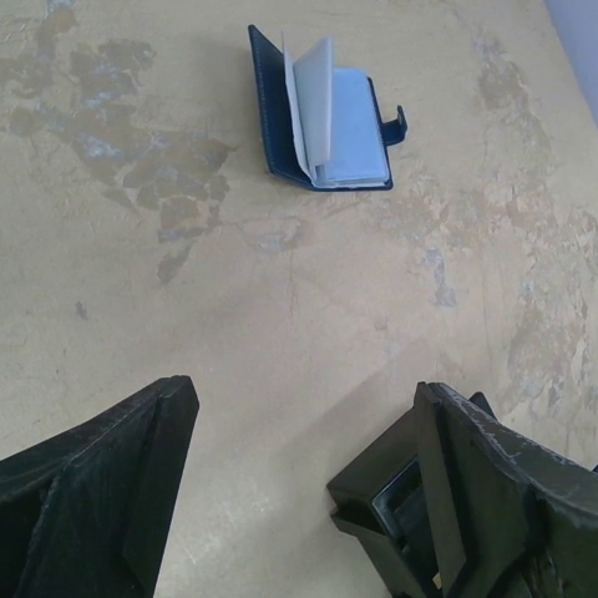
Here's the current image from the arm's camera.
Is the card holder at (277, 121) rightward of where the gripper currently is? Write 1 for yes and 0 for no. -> 0
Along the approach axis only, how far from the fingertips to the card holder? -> ~256 mm
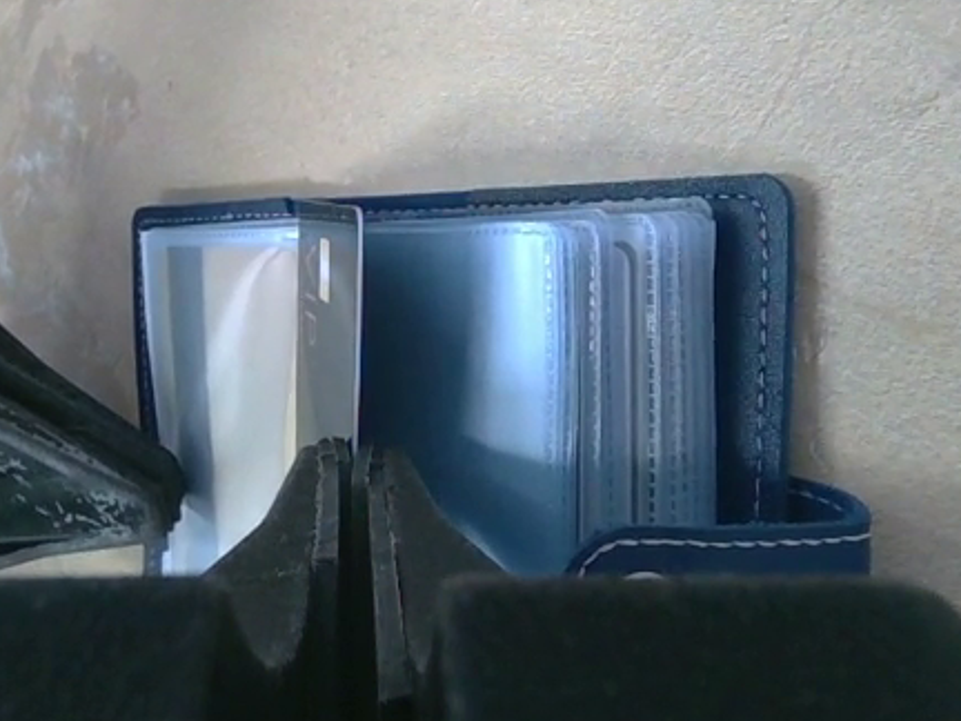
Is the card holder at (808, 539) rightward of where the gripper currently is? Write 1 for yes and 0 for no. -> 1
